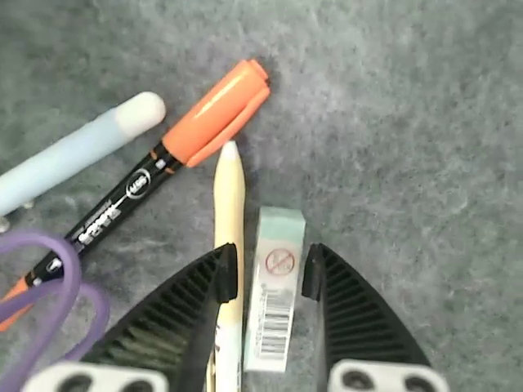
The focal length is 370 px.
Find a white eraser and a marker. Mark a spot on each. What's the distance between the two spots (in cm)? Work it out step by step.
White eraser: at (277, 314), depth ≈ 13.0 cm
Marker: at (209, 115), depth ≈ 12.0 cm
Difference across the image ≈ 7.2 cm
Depth difference = 13.0 − 12.0 = 1.0 cm
Straight-line distance = √(difference across the image² + depth difference²) = √(7.2² + 1.0²) = 7.3 cm
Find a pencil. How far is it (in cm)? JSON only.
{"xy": [229, 196], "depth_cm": 12.7}
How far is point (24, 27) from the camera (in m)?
0.125
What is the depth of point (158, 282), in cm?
14.4
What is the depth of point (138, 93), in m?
0.129
